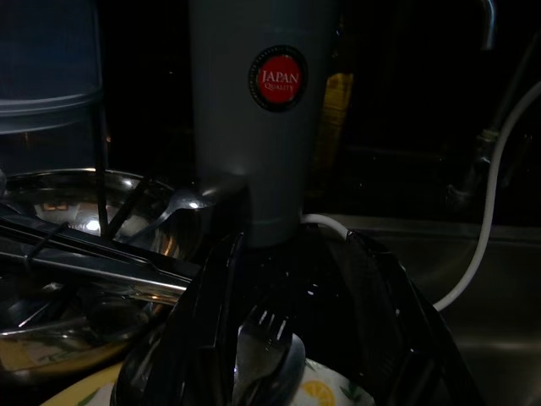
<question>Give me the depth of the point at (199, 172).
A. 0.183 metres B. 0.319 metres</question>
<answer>B. 0.319 metres</answer>
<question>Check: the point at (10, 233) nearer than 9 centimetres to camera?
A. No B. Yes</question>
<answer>A. No</answer>
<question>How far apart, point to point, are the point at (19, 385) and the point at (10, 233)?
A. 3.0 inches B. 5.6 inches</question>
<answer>A. 3.0 inches</answer>
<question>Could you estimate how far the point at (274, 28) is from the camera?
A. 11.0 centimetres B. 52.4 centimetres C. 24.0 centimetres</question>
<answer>C. 24.0 centimetres</answer>
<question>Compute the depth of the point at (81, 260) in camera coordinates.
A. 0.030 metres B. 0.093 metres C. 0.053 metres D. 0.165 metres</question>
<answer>D. 0.165 metres</answer>
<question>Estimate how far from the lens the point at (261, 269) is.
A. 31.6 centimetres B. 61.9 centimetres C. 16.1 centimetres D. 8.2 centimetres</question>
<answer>A. 31.6 centimetres</answer>
